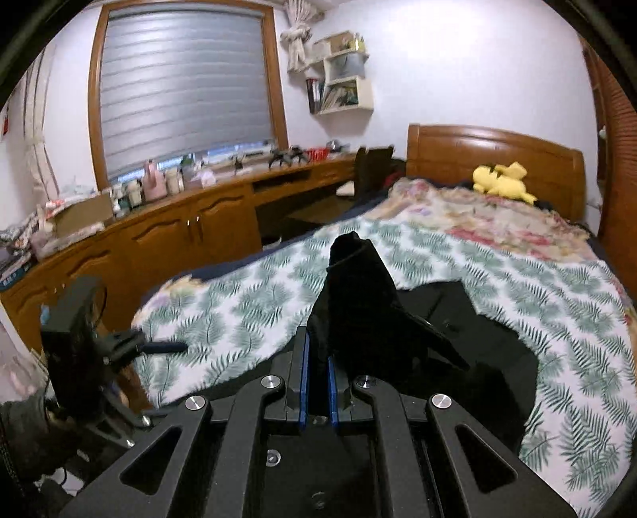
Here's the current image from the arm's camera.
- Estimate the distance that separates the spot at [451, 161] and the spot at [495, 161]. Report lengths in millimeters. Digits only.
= 336
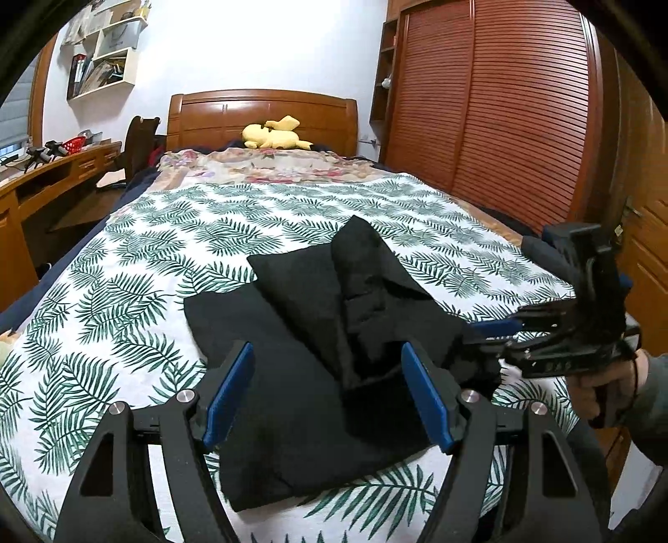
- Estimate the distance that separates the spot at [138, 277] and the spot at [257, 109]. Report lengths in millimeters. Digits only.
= 1652
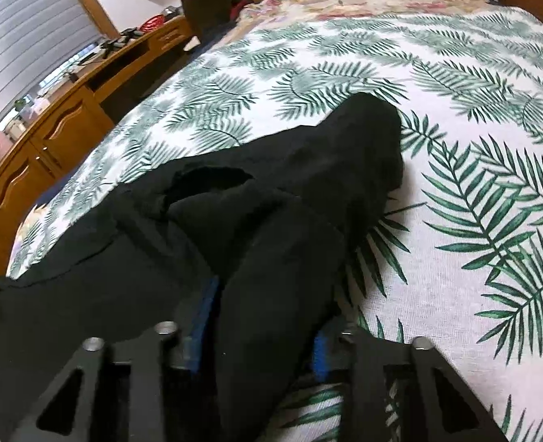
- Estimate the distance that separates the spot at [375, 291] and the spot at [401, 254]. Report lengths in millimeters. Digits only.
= 28
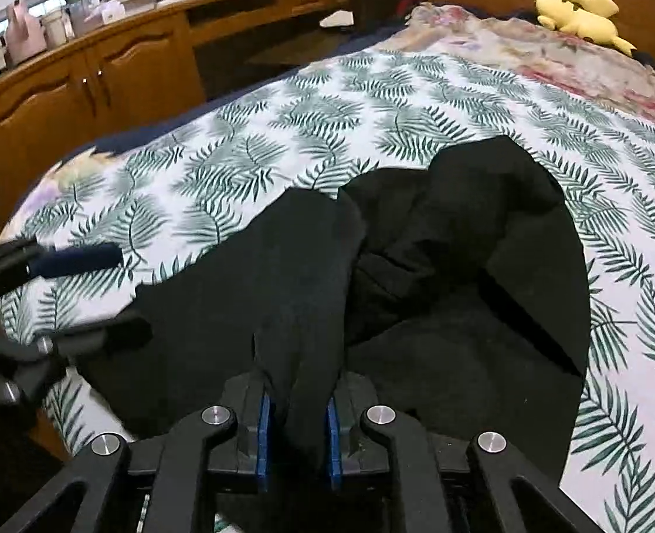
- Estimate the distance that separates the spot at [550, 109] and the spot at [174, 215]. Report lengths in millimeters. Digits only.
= 718
